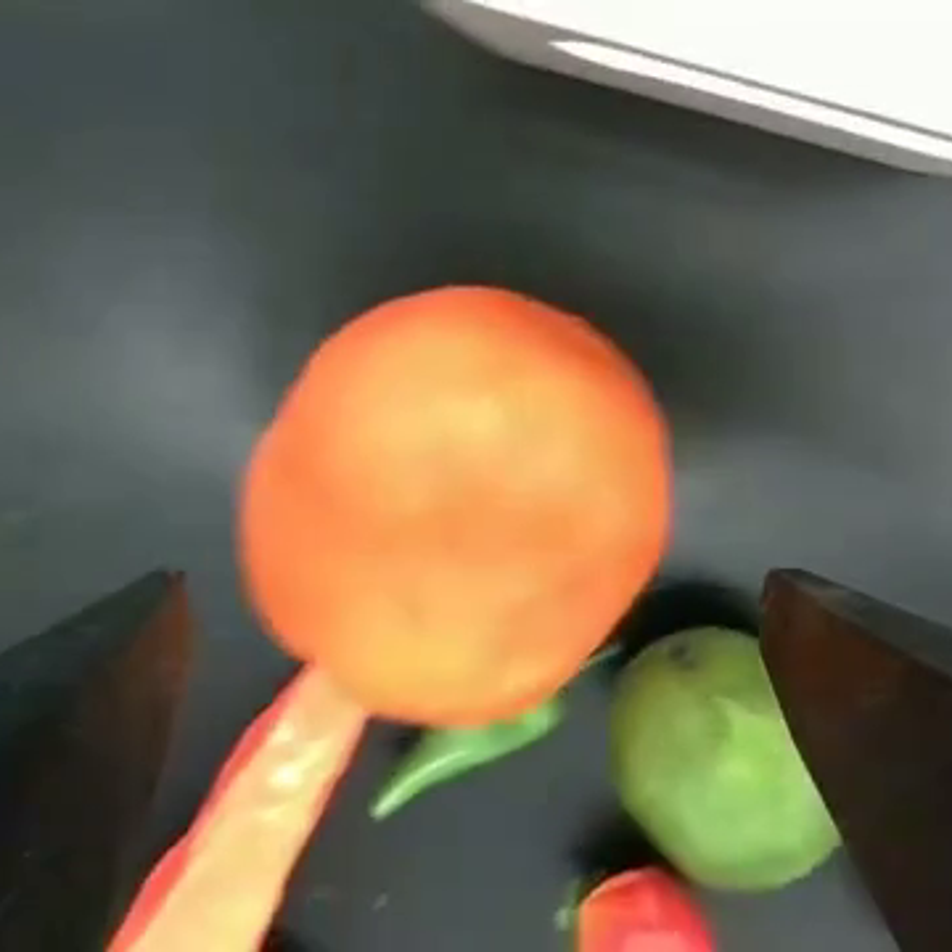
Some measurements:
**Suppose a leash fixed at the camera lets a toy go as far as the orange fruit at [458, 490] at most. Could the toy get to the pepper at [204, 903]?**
no

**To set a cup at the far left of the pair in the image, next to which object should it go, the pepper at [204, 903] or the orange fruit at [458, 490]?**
the pepper

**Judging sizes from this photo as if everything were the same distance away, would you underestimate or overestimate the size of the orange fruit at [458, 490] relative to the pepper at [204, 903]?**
overestimate

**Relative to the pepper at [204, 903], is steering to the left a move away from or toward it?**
toward

